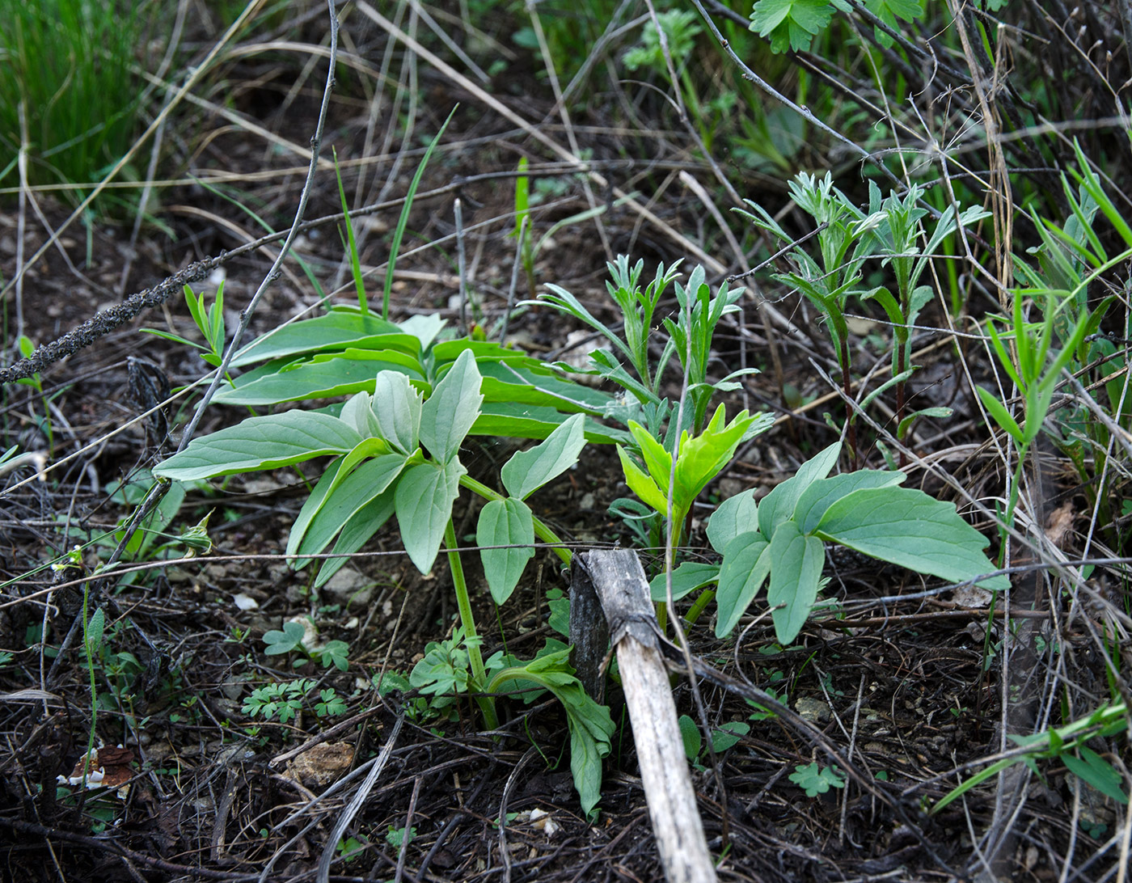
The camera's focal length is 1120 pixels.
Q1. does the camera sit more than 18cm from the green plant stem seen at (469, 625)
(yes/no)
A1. yes

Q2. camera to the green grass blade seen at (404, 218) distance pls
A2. I'd say 56.4cm.

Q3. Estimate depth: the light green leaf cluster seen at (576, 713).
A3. Around 41.5cm.

